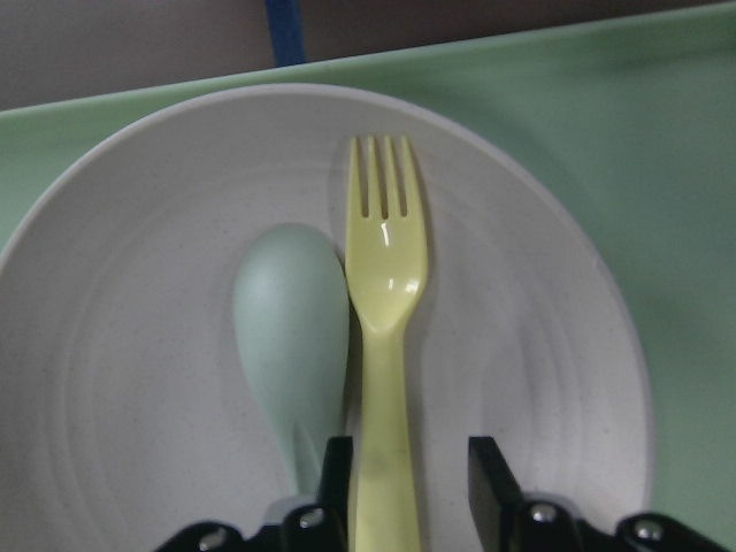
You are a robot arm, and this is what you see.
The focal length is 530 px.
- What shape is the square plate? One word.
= Round
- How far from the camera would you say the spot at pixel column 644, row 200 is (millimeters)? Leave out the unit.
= 170
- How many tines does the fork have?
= Four tines
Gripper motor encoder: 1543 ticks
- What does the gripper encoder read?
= 1543 ticks
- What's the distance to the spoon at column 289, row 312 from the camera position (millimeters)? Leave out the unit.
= 159
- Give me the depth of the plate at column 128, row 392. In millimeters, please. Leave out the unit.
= 177
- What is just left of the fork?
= It's a grey-green spoon.
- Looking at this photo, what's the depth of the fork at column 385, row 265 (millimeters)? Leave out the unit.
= 164
